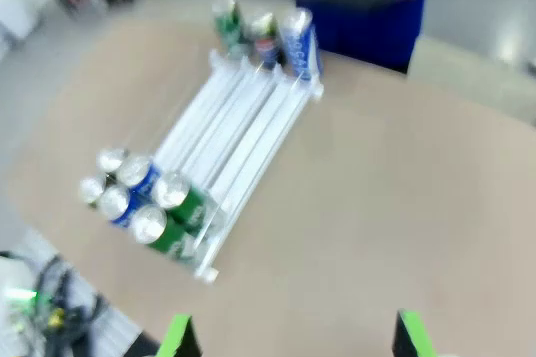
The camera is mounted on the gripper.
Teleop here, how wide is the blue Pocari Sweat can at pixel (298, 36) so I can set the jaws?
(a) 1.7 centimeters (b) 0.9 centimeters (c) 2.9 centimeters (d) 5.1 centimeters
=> d
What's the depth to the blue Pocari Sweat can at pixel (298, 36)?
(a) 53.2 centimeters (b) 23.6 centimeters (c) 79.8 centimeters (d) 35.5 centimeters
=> a
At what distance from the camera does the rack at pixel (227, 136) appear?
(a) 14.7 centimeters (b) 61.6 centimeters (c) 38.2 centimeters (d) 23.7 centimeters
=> b
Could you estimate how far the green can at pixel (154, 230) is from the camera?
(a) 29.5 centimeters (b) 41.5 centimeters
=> b
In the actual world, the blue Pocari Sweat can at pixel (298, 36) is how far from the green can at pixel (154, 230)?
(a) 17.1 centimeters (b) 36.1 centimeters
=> b
